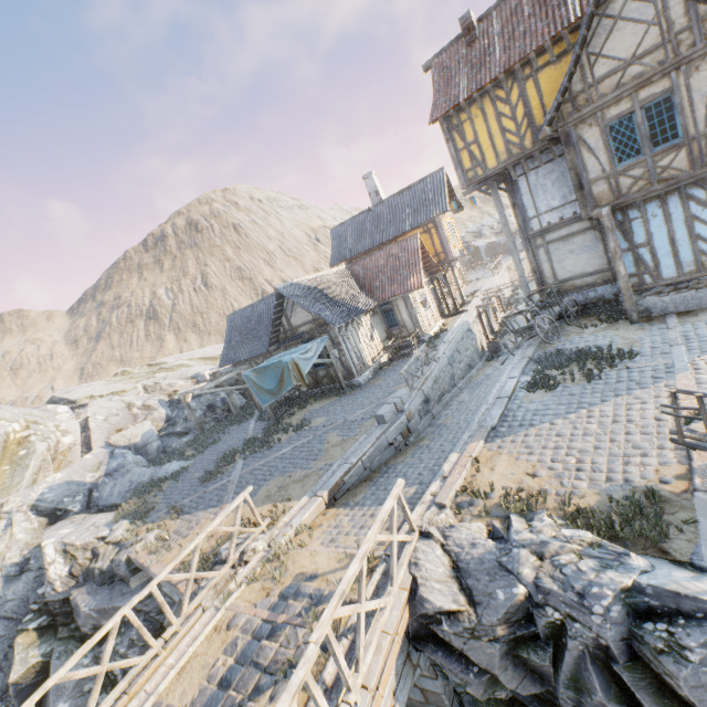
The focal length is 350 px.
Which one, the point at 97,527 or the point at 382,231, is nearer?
the point at 97,527

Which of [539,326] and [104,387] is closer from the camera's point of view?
[539,326]

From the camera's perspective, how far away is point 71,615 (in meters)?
12.1

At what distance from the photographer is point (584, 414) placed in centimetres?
845

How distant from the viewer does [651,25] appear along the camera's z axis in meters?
9.57

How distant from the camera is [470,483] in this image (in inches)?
304

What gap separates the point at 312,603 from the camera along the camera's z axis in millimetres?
6258

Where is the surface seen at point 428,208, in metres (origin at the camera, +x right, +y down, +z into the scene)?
(5.18, -10.09, 24.55)

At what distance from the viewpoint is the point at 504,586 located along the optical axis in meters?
5.17

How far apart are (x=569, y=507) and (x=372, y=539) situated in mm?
3529

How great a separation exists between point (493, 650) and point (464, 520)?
81.1 inches

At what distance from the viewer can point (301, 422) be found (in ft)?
54.1

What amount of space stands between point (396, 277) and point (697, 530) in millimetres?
18397

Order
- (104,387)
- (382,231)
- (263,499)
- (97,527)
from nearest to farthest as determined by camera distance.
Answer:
(263,499) → (97,527) → (382,231) → (104,387)

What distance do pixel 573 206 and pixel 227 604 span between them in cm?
1720

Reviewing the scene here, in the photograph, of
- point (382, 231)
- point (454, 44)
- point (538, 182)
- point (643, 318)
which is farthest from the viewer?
point (382, 231)

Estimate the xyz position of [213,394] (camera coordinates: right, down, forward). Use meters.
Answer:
(-10.30, 3.05, 26.06)

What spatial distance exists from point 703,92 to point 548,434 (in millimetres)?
10142

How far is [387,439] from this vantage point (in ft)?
38.9

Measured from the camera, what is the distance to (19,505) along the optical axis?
15.7 meters

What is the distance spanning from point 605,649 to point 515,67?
16.6m

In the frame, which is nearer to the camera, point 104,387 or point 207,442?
point 207,442

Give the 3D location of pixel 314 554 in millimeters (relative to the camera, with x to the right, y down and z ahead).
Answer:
(-829, 4236, 7469)
